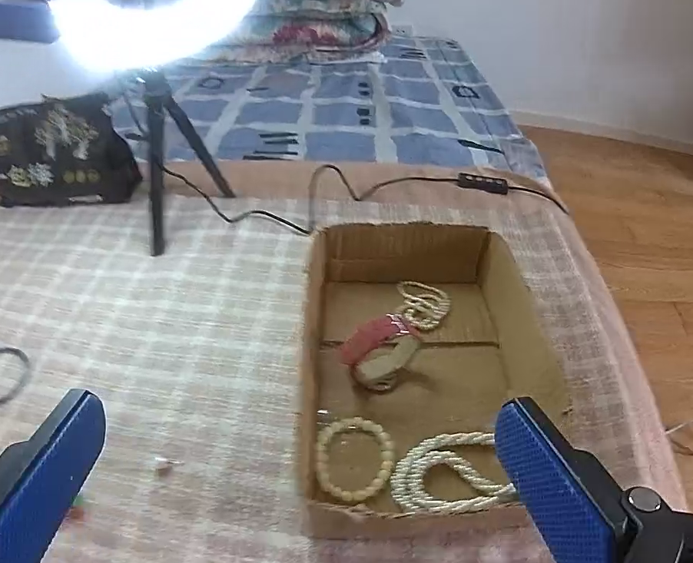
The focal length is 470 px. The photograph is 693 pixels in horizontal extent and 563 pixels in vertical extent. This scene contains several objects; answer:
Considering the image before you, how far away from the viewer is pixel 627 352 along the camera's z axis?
41.5cm

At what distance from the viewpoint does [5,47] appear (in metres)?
0.684

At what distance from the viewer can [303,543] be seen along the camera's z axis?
0.270 m

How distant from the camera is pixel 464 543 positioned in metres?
0.270

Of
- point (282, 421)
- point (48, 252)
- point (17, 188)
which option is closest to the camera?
point (282, 421)

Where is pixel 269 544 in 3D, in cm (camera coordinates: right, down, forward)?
(-4.5, 16.9, 26.8)

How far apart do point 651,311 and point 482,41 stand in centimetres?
110.5

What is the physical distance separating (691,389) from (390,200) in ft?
2.435

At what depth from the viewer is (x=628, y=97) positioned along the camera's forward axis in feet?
5.097

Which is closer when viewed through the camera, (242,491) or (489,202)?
(242,491)

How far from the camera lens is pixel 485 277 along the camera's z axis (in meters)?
0.439

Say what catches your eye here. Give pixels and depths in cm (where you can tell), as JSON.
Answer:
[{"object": "black bag", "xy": [54, 149], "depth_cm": 51.8}, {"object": "thick pearl rope", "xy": [446, 479]}, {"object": "black tripod", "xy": [158, 168], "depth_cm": 47.7}, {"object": "pearl necklace", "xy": [425, 304]}, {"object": "pale bangle", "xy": [381, 346]}, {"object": "bead bracelet", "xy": [356, 460]}]

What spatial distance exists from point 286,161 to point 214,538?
511 millimetres

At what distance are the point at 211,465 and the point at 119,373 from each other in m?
0.124

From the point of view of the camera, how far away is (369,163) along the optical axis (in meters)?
0.653

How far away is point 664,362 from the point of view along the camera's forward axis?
0.804m

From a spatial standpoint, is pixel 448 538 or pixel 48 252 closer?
pixel 448 538

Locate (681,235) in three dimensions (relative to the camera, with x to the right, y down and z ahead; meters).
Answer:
(1.020, -0.120, 1.164)
